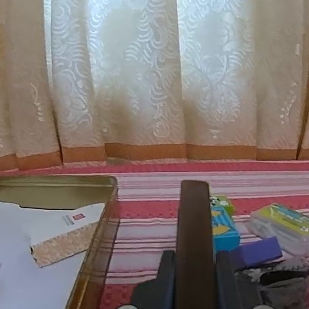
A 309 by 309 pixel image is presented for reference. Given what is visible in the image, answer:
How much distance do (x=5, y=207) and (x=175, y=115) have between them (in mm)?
341

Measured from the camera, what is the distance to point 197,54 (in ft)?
1.690

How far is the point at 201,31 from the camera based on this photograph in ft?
1.638

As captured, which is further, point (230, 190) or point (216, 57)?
point (216, 57)

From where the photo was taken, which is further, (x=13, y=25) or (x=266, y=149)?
(x=266, y=149)

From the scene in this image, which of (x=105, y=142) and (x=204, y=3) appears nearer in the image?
(x=204, y=3)

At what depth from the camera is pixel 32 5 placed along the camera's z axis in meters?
0.437

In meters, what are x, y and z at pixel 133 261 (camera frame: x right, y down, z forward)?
(-0.022, 0.102, 0.256)

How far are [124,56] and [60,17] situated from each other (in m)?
0.143

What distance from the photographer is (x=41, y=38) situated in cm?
46.1

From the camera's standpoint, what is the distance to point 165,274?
0.097 meters

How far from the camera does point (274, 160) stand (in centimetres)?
59.2

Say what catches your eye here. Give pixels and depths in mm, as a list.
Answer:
- curtain (157, 12): 455 mm

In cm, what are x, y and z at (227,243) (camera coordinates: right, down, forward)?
(6.5, 8.1, 24.0)

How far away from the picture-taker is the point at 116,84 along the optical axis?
1.725ft

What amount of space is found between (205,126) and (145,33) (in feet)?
0.724

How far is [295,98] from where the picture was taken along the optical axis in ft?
1.788

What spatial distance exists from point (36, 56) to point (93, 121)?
16.9 cm
